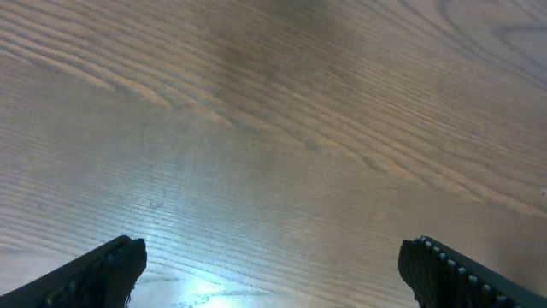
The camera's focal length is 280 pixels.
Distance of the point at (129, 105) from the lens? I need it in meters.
The depth is 0.296 m.

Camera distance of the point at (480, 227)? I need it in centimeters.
Looks like 40.2 cm.

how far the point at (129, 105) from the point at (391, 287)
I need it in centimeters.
They're about 39.7 cm apart.

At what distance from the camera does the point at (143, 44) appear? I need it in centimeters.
Somewhere near 29.8 cm.

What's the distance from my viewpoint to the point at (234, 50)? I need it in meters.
It's about 0.319 m away.

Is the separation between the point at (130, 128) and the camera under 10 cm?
Nope.

